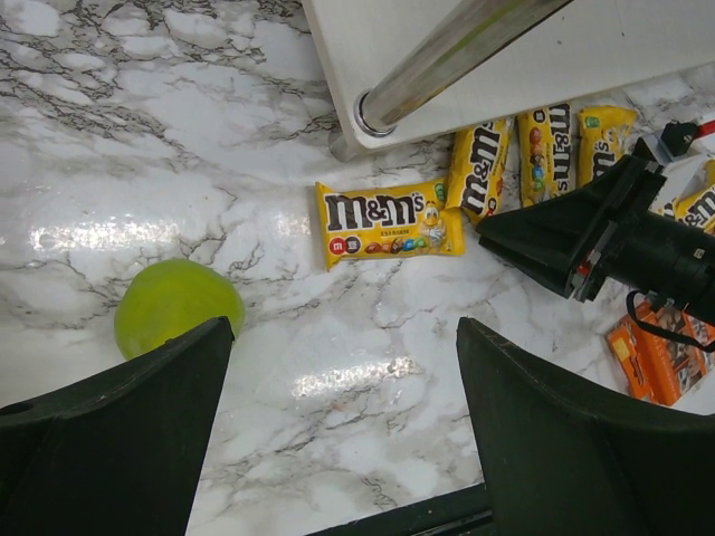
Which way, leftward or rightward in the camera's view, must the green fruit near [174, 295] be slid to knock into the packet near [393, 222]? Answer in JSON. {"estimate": "rightward"}
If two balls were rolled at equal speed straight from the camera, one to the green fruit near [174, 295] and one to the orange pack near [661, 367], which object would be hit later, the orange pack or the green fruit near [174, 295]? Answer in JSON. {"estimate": "the orange pack"}
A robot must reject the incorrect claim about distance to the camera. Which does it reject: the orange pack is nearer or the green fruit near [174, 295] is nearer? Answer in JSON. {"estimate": "the orange pack is nearer"}
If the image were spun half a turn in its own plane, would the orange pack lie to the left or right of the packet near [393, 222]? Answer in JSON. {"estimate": "left"}
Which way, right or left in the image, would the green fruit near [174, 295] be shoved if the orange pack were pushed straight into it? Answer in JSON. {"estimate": "left"}
